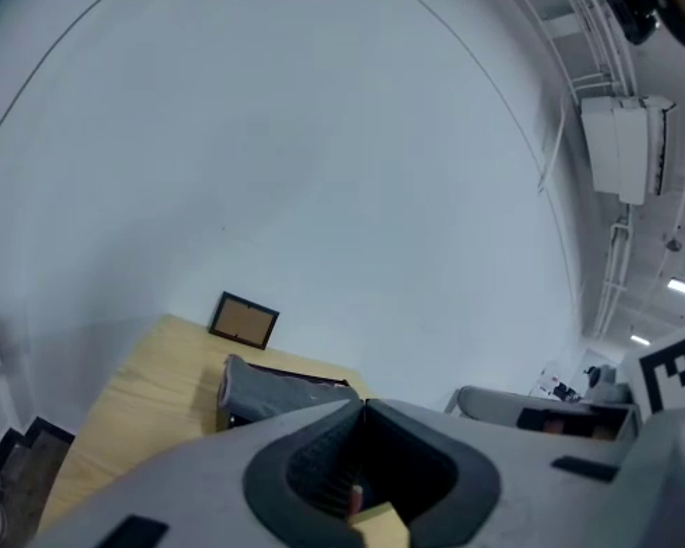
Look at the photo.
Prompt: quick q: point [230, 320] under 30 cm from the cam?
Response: no

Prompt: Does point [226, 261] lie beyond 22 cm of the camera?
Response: yes

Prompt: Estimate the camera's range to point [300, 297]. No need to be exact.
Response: roughly 56 cm

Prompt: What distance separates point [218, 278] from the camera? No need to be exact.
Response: roughly 47 cm

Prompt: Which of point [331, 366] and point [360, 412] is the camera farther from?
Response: point [331, 366]

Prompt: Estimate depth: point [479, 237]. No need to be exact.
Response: roughly 79 cm

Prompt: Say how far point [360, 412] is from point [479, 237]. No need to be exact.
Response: roughly 93 cm

